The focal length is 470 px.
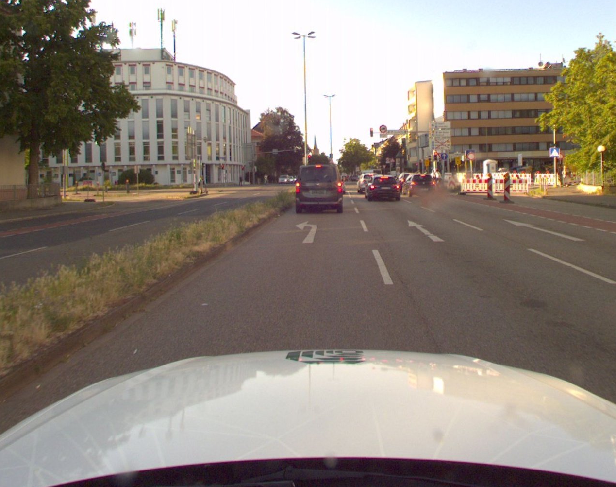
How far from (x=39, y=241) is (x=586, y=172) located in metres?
29.4

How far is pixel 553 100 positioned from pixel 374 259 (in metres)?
28.0

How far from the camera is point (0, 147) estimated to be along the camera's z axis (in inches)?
1177

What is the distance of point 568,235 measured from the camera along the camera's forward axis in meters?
10.8

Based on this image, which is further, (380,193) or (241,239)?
(380,193)

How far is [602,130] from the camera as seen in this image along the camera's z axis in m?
26.1

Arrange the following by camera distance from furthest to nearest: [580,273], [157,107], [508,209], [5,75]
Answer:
[157,107] > [5,75] > [508,209] > [580,273]

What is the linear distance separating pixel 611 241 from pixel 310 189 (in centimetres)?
1012

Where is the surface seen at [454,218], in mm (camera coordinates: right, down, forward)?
(4749, -817, 15151)

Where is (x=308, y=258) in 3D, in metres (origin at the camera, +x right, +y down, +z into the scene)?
(0.01, 0.23, 8.53)

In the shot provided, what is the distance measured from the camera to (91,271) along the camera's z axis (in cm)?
635

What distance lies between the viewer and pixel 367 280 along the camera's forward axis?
22.5 feet

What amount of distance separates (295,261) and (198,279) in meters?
1.85

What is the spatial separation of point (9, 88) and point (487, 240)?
1064 inches

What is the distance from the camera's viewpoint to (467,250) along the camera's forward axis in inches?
357

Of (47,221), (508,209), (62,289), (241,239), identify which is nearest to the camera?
(62,289)

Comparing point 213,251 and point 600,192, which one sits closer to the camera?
point 213,251

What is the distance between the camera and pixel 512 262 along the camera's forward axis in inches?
312

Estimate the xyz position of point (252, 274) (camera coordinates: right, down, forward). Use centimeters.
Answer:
(-84, 43, 740)

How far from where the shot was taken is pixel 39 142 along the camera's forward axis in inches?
1113

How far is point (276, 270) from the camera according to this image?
7.64 metres

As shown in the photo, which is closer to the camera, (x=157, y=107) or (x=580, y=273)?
(x=580, y=273)

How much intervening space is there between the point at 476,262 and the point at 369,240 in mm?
3215
